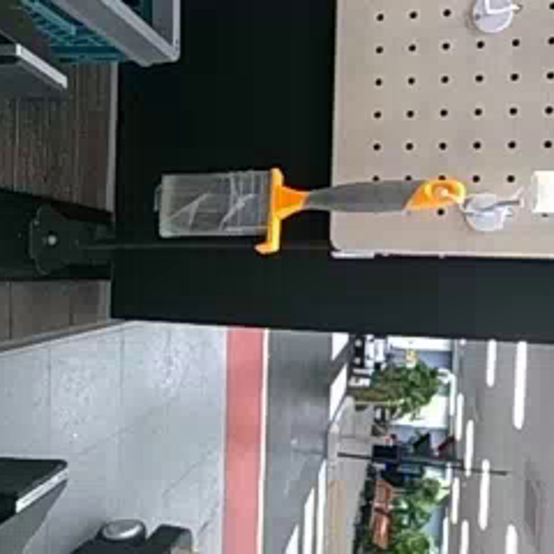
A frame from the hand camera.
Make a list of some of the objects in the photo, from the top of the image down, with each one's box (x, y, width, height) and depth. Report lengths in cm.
- blue plastic basket: [21, 0, 131, 62]; 37.6 cm
- white plastic hook: [459, 192, 65, 41]; 40.8 cm
- green potted plant: [353, 362, 88, 58]; 562.5 cm

